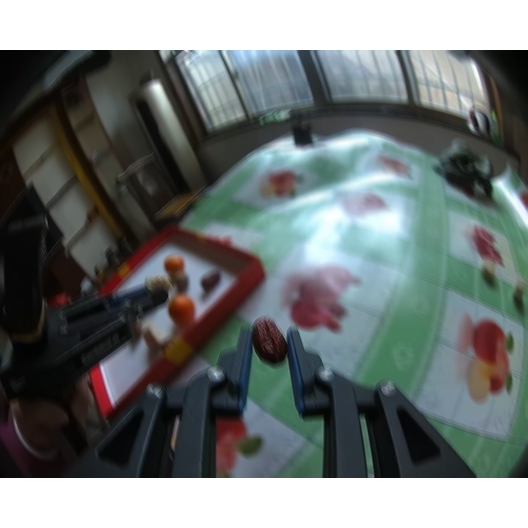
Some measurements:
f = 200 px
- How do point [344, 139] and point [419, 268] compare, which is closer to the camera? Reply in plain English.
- Point [419, 268] is the nearer one.
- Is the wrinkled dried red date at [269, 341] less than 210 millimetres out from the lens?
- Yes.
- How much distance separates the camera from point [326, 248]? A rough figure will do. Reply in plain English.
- Maybe 254 millimetres.
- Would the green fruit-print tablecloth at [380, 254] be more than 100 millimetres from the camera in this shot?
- Yes.
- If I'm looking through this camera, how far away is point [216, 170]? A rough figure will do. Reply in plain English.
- The depth is 1799 millimetres.
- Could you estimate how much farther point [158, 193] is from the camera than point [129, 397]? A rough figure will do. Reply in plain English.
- I'd say 1380 millimetres.
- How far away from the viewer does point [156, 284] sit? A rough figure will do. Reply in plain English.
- Roughly 181 millimetres.
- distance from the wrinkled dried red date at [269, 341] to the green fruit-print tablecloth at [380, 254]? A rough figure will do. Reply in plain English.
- About 188 millimetres apart.
